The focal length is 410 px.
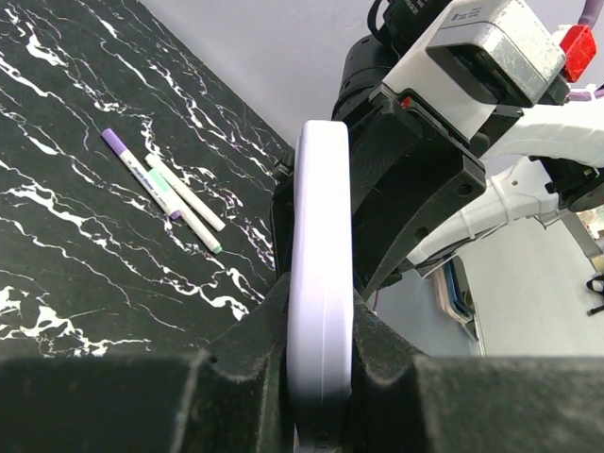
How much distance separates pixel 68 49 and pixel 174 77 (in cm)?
14.7

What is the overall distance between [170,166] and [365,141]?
0.381m

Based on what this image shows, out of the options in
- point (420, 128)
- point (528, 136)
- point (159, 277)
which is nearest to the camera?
point (420, 128)

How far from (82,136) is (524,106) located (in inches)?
16.99

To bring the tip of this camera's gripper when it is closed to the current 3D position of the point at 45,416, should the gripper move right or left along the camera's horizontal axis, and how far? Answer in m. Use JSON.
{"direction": "left", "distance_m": 0.025}

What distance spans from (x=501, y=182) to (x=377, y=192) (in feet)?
1.084

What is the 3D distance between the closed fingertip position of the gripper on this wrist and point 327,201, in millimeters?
65

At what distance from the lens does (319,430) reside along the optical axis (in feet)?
0.263

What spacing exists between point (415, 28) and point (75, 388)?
25.3 cm

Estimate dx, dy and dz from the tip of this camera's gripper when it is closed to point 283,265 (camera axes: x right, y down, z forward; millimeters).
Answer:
(-15, 3, 81)

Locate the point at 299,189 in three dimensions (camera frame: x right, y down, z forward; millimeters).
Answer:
(0, -8, 93)

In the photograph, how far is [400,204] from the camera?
217mm

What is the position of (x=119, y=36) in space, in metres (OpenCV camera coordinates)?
(-0.247, -0.258, 0.566)

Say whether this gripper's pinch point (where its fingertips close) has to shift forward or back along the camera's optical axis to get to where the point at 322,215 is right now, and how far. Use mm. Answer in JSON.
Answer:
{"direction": "back", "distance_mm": 62}

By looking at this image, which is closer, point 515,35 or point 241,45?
point 515,35

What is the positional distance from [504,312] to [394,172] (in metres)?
2.480

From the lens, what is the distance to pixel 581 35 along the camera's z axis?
0.169 meters

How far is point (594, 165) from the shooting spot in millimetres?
410

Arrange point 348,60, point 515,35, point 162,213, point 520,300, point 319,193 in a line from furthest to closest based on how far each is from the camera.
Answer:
point 520,300, point 162,213, point 348,60, point 515,35, point 319,193

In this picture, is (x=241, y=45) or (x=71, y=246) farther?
(x=241, y=45)

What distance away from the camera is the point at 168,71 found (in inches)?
23.82

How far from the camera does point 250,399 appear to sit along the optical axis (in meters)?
0.048

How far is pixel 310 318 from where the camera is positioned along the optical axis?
0.242 feet

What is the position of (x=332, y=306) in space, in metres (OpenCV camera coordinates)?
(0.006, 0.015, 0.075)

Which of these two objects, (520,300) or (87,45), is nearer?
(87,45)

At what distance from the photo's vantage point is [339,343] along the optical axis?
3.08 inches

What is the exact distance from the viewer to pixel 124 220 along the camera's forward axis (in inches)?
16.97
